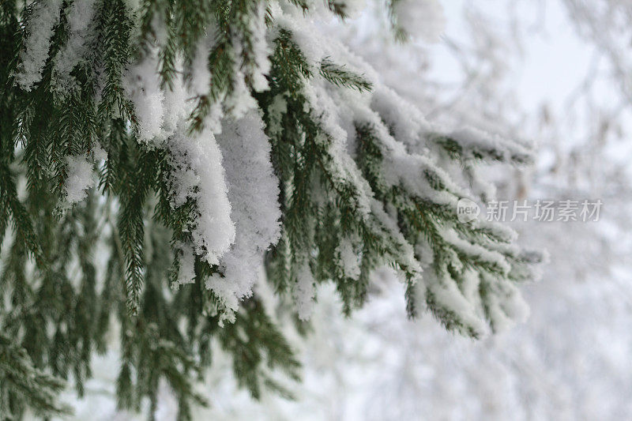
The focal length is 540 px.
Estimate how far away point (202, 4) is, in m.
0.378
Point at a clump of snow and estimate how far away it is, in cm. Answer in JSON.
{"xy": [247, 206], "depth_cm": 48.5}
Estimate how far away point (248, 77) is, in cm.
37.6
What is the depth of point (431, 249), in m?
0.525
